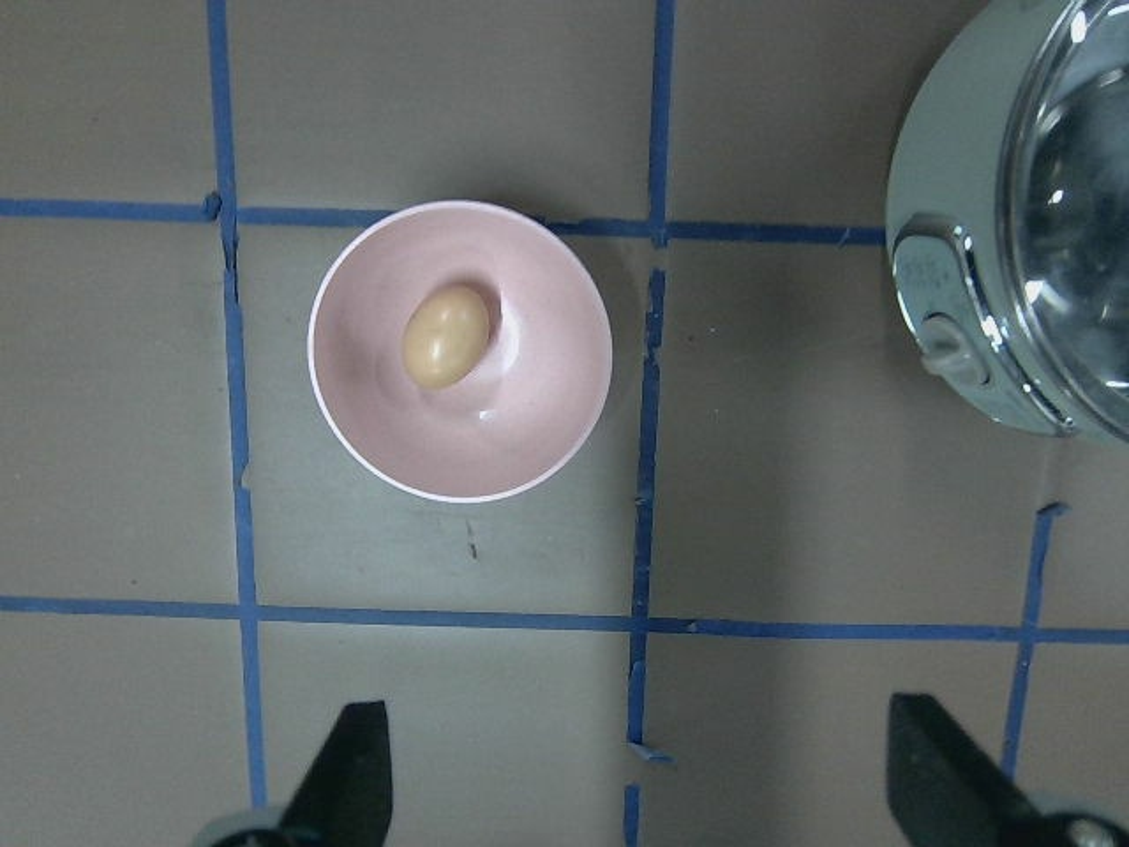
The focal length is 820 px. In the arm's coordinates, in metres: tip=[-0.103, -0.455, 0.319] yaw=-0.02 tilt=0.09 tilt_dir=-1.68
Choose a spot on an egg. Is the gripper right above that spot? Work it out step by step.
Egg: pixel (445, 343)
Spot straight below the gripper: (595, 417)
Offset right in the image ≈ -0.080 m
Offset up in the image ≈ 0.047 m
Image right, in the arm's axes = (cos(yaw), sin(yaw)) = (cos(-0.02), sin(-0.02)) = (1.000, -0.020)
Image up, in the arm's axes = (-sin(yaw), cos(yaw)) = (0.020, 1.000)
Move = offset right × image right + offset up × image up = -0.080 × (1.000, -0.020) + 0.047 × (0.020, 1.000) = (-0.079, 0.049) m
New position = tip + move = (-0.103, -0.455) + (-0.079, 0.049) = (-0.182, -0.406) m
Length of the move = √((-0.079)² + 0.049²) = 0.093 m
Lined up (within 0.02 m)? 0.093 ≥ 0.02, so no
